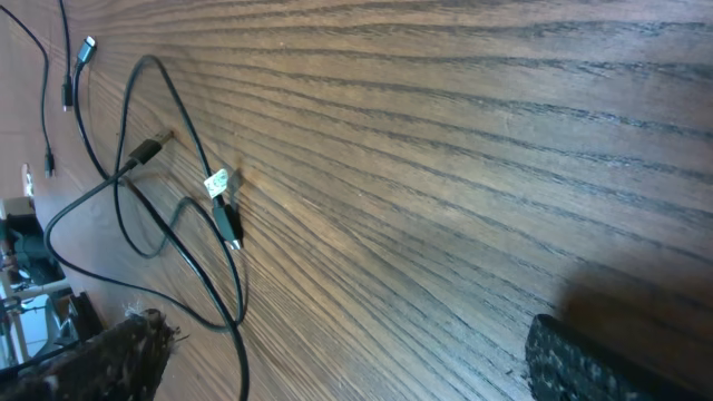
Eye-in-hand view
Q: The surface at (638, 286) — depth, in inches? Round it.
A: Roughly 3 inches.
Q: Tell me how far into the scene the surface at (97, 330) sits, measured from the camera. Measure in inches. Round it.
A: Close to 20 inches.
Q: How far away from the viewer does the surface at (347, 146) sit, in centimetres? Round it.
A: Looks like 15 centimetres.
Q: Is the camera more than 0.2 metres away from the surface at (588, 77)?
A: No.
